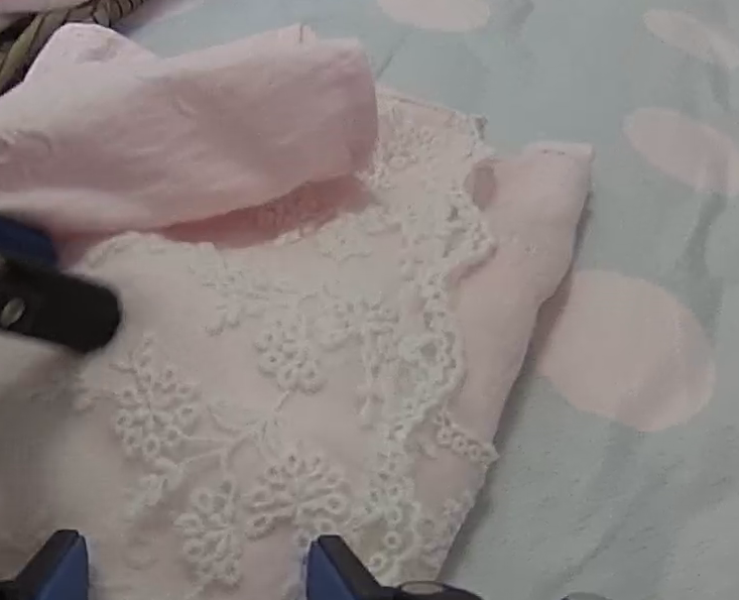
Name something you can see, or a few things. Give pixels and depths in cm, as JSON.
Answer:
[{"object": "pale pink garment", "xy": [214, 340], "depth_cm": 18.5}]

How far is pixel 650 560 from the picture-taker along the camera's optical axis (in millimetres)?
196

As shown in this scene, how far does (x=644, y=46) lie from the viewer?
419 mm

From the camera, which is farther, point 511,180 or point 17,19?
point 17,19

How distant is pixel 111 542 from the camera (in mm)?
148

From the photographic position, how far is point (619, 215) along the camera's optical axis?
30.0cm

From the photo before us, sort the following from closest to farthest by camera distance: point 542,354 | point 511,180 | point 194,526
point 194,526, point 542,354, point 511,180

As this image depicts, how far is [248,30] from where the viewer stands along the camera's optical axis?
1.337 feet

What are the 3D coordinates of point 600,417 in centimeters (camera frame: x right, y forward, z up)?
(7.4, 22.9, -3.5)

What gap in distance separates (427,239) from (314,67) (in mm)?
62

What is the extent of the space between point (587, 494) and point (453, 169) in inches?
4.67

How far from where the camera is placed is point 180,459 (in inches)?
6.37

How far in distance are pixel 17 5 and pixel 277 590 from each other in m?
0.342

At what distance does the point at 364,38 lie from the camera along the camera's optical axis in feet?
1.320

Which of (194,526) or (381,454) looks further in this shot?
(381,454)

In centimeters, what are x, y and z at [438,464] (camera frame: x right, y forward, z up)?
(1.7, 18.1, -3.9)

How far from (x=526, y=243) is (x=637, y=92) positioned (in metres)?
0.177

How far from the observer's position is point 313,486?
165 millimetres
